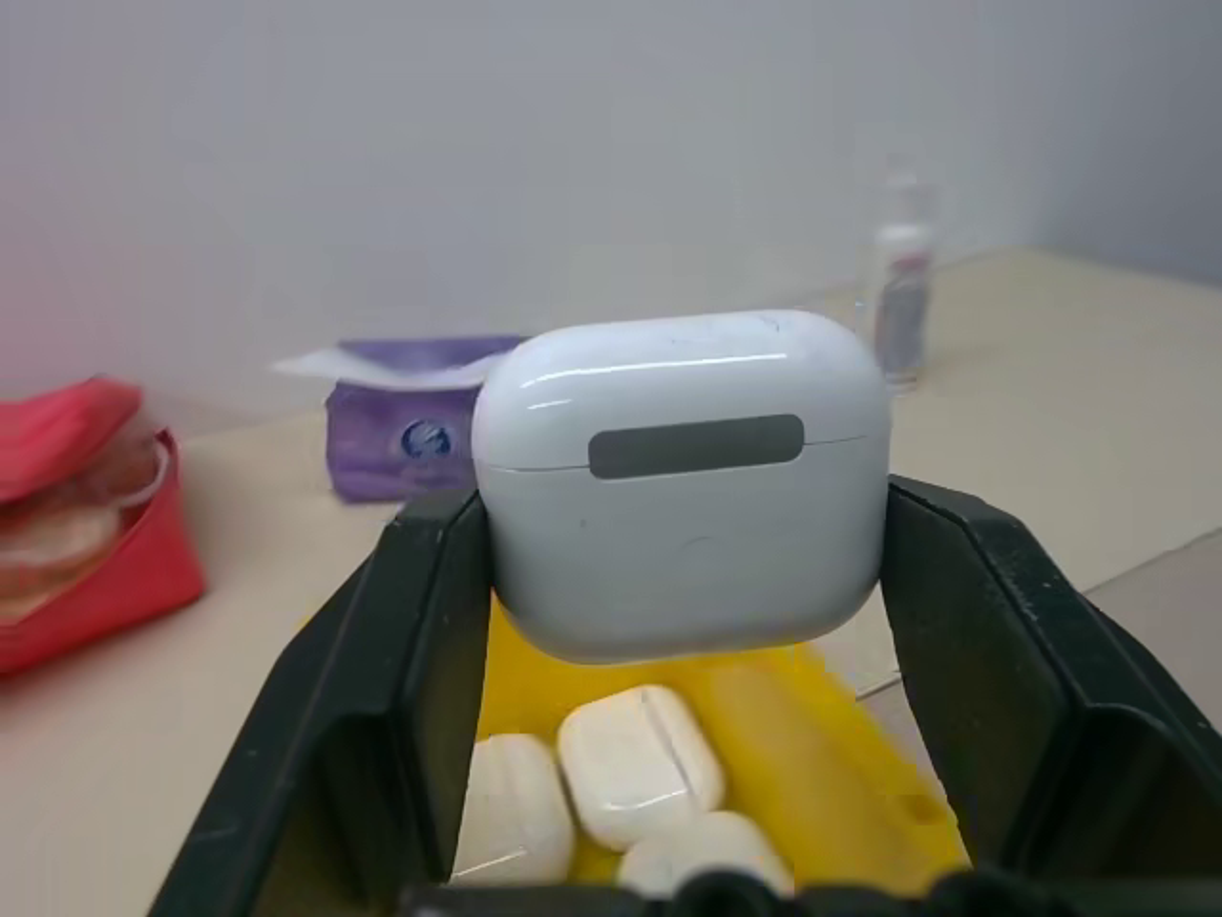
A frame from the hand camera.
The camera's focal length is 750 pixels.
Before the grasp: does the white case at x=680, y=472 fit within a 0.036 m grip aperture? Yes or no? No.
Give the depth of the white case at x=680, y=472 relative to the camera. Depth: 84 mm.
